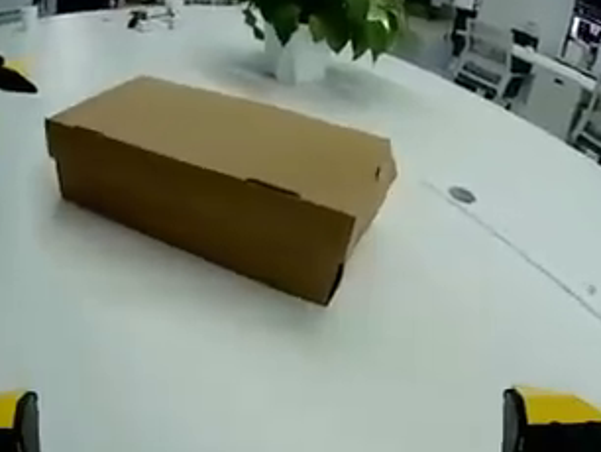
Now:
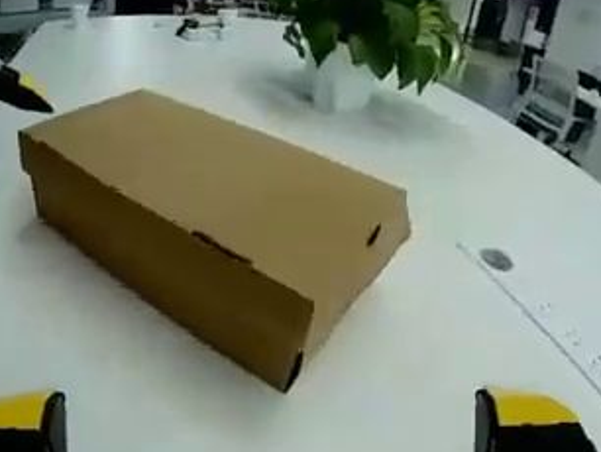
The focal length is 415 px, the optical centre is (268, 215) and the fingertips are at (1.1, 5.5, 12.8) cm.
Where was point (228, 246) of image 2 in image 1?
[276, 184]
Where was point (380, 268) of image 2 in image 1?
[380, 202]
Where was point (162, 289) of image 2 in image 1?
[198, 238]
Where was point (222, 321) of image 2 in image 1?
[267, 251]
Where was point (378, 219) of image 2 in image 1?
[376, 161]
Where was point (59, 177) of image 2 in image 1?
[89, 157]
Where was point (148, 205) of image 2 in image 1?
[192, 162]
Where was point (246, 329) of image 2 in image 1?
[289, 253]
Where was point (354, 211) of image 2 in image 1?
[356, 156]
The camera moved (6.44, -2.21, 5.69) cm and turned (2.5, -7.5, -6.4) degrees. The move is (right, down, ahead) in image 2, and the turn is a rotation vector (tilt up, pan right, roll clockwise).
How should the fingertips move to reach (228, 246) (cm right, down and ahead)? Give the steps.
Same point in image 1: (276, 184)
Lens distortion: small
Corrected for the turn = (276, 184) rotated by (-2.5, 7.5, 6.4) degrees = (333, 206)
Shift in x = 333 - 228 = 105 px
Pixels from centre = 333 - 268 = 65 px
Depth = (focal length * move right - pixels from centre * move ahead) / shift = (415 * 6.44 - 65 * 5.69) / 105 = (2672.6 - 369.85) / 105 = 2302.75 / 105 = 21.9 cm
Right of the camera = (x - centre x) * depth / focal length = (228 - 268) * 21.9 / 415 = -2.1 cm
Down from the camera = (y - centre y) * depth / focal length = (246 - 215) * 21.9 / 415 = 1.6 cm
Offset = (right, down, depth) - fingertips = (-2.1, 1.6, 21.9) - (1.1, 5.5, 12.8) = (-3.2, -3.9, 9.1) cm
Between the fingers? no
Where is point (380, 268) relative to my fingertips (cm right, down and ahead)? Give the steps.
Same point in image 1: (380, 202)
Lens distortion: small
Corrected for the turn = (380, 202) rotated by (-2.5, 7.5, 6.4) degrees = (440, 236)
Shift in x = 440 - 380 = 60 px
Pixels from centre = 440 - 268 = 172 px
Depth = (focal length * move right - pixels from centre * move ahead) / shift = (415 * 6.44 - 172 * 5.69) / 60 = (2672.6 - 978.68) / 60 = 1693.92 / 60 = 28.2 cm
Right of the camera: about 7.8 cm
Down from the camera: about 3.7 cm
Offset = (right, down, depth) - fingertips = (7.8, 3.7, 28.2) - (1.1, 5.5, 12.8) = (6.7, -1.8, 15.4) cm
Between the fingers? no
